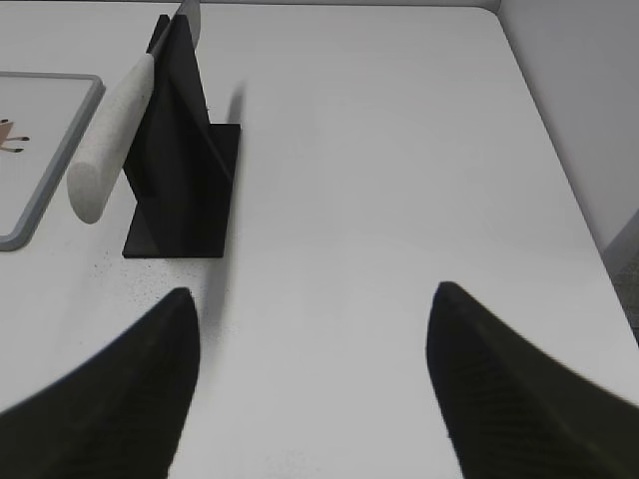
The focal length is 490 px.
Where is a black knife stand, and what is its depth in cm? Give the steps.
Location: (181, 160)
Edges: (167, 257), (194, 56)
Span in the image = √((194 - 167)² + (257 - 56)²) = 203 px
Actual span ≈ 16.9 cm
Distance = focal length · actual span / span in the image = 490 · 16.9 / 203 = 40.8 cm
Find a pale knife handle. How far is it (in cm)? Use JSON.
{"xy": [103, 149], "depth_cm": 25.3}
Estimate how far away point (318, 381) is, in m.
0.331
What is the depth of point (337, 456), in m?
0.303
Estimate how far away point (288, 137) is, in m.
0.479
